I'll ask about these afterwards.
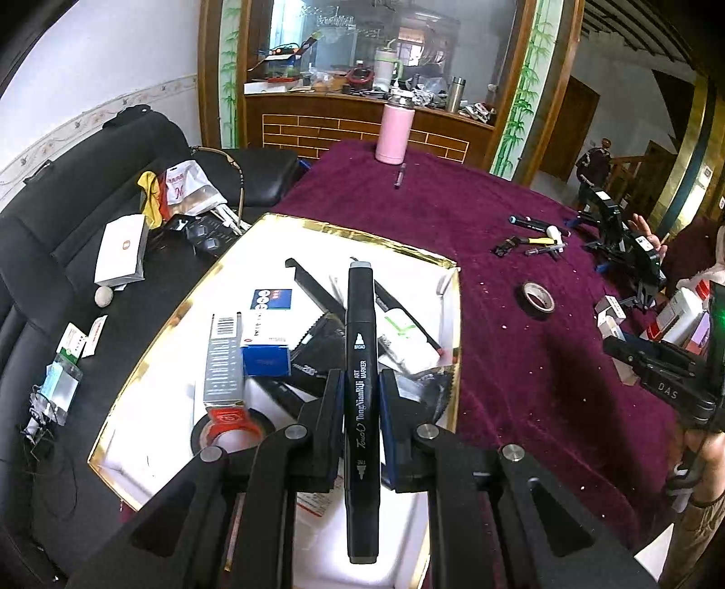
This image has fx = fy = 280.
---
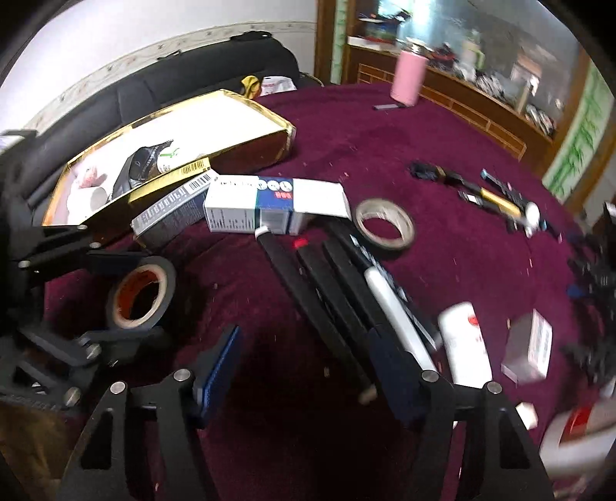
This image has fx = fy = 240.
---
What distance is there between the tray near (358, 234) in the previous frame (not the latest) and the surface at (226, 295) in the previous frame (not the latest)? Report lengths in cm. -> 15.6 centimetres.
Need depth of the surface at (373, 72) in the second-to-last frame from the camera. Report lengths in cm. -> 94.4 centimetres.
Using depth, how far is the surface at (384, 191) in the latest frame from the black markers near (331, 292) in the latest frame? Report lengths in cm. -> 14.3 centimetres.
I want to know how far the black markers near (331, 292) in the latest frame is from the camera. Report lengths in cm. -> 15.6 centimetres.
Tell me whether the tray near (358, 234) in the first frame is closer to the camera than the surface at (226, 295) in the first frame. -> No.
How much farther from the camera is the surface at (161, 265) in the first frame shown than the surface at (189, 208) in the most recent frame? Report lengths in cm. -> 54.6 centimetres.
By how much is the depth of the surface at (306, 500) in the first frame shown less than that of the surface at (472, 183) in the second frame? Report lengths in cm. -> 12.0 centimetres.
